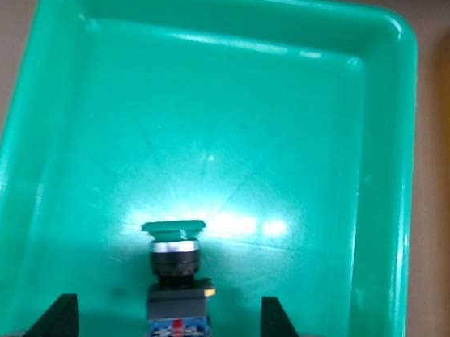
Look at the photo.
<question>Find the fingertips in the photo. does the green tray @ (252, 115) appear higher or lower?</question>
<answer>Higher</answer>
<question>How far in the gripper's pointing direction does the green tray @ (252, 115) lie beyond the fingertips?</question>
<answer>About 6.8 centimetres</answer>
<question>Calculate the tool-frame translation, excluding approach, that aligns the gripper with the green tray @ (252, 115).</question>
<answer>Right by 5.3 centimetres, up by 10.5 centimetres</answer>
